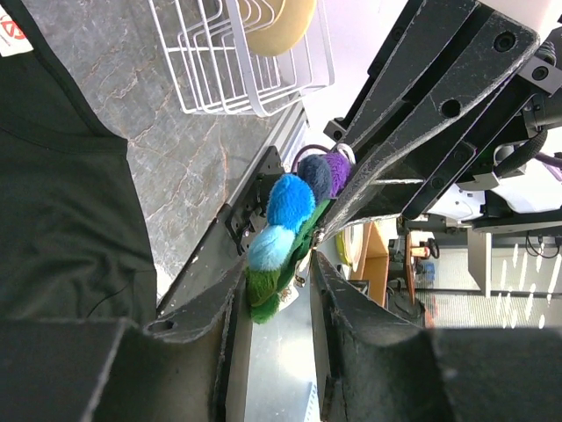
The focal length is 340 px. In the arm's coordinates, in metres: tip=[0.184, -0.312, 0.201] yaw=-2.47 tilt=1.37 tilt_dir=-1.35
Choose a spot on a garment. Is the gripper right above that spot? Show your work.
Garment: at (76, 255)
Where the gripper would land: (27, 264)
Error right in the image ≈ 0.032 m
Error up in the image ≈ 0.009 m
Image right, in the arm's axes = (cos(yaw), sin(yaw)) = (cos(-2.47), sin(-2.47)) = (-0.783, -0.622)
Image up, in the arm's axes = (-sin(yaw), cos(yaw)) = (0.622, -0.783)
Move = error right × image right + error up × image up = 0.032 × (-0.783, -0.622) + 0.009 × (0.622, -0.783) = (-0.019, -0.027) m
Target = tip + move = (0.184, -0.312) + (-0.019, -0.027) = (0.165, -0.339) m
Distance to move = √((-0.019)² + (-0.027)²) = 0.033 m
Lined up (within 0.02 m)? 0.033 ≥ 0.02, so no
